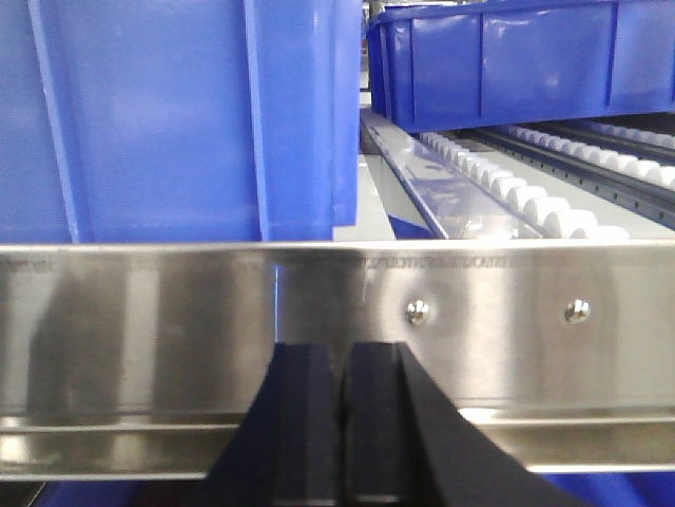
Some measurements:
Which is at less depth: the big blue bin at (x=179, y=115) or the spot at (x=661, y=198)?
The big blue bin at (x=179, y=115).

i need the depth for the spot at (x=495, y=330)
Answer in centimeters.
Approx. 20.5 centimeters.

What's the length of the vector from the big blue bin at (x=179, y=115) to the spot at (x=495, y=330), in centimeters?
Approx. 14.9 centimeters.

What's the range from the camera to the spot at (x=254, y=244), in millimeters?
Approx. 201 millimeters.

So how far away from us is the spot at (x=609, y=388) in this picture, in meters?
Approx. 0.210 meters.

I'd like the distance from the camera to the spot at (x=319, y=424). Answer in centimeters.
Approx. 8.2 centimeters.

